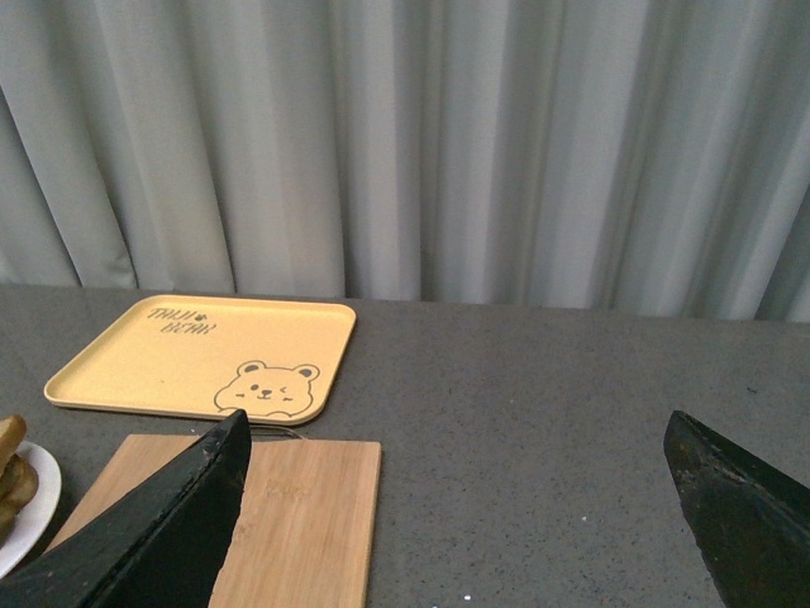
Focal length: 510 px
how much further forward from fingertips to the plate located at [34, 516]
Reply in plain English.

Projected onto the approach axis, the distance from the fingertips to the plate located at [34, 516] comes to 18.3 cm.

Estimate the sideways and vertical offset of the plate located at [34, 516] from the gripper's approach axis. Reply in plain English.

To center the plate located at [34, 516] on the tool axis, the gripper moves 30.1 cm left and 26.8 cm down.

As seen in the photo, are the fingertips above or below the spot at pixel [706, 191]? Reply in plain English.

The fingertips appear below the spot at pixel [706, 191] in the photo.

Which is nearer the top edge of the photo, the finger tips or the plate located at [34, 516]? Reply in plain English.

The finger tips are nearer the top of the photo than the plate located at [34, 516].

